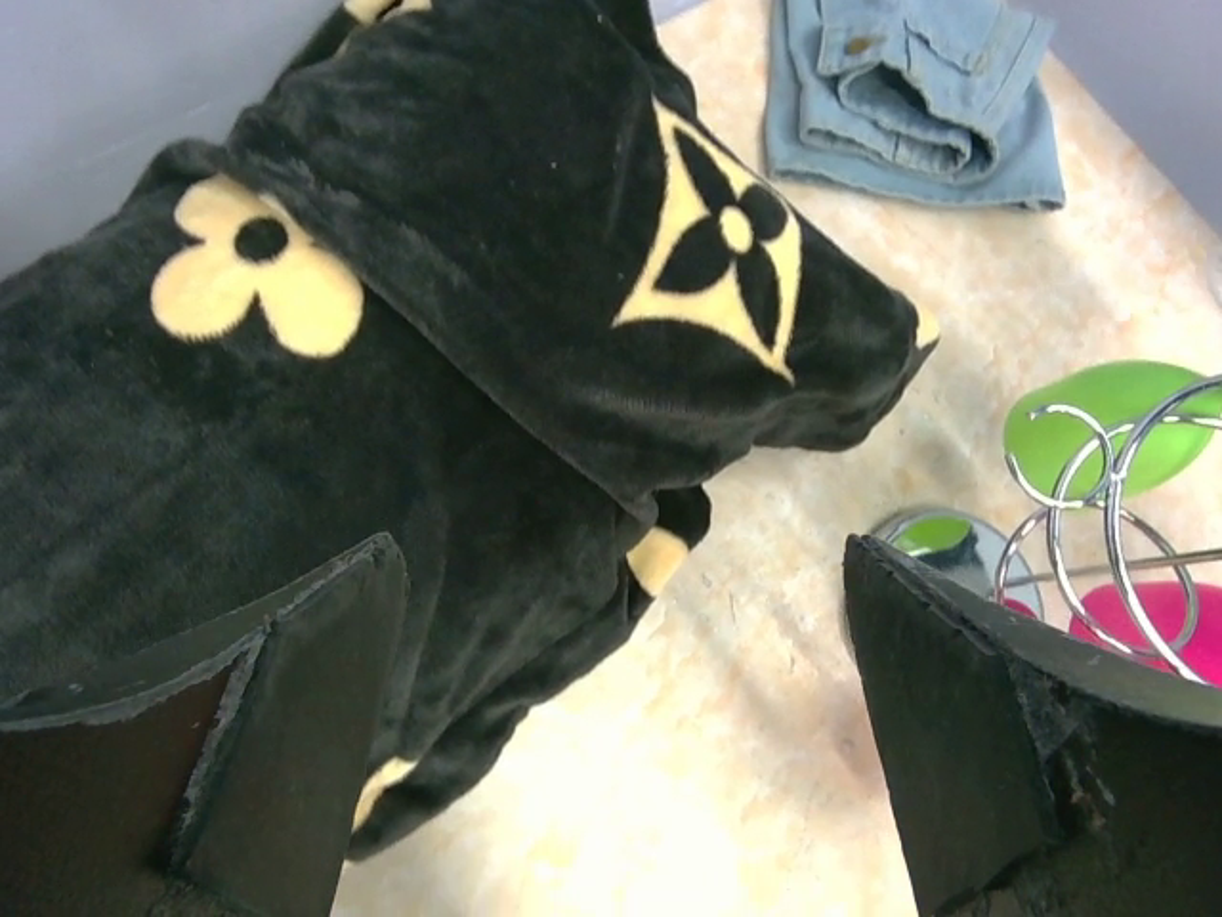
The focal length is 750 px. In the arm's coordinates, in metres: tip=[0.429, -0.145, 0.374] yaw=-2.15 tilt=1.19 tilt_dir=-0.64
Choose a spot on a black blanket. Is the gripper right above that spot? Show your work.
Black blanket: pixel (468, 304)
Spot straight below the gripper: (567, 646)
Gap right in the picture ≈ -0.049 m
Gap up in the picture ≈ 0.128 m
Picture right, in the arm's axes = (cos(yaw), sin(yaw)) = (cos(-2.15), sin(-2.15)) = (-0.547, -0.837)
Picture up, in the arm's axes = (-sin(yaw), cos(yaw)) = (0.837, -0.547)
Move = gap right × picture right + gap up × picture up = -0.049 × (-0.547, -0.837) + 0.128 × (0.837, -0.547) = (0.134, -0.029) m
Target = tip + move = (0.429, -0.145) + (0.134, -0.029) = (0.563, -0.174) m
Length of the move = √(0.134² + (-0.029)²) = 0.137 m
Lined up (within 0.02 m)? 0.137 ≥ 0.02, so no
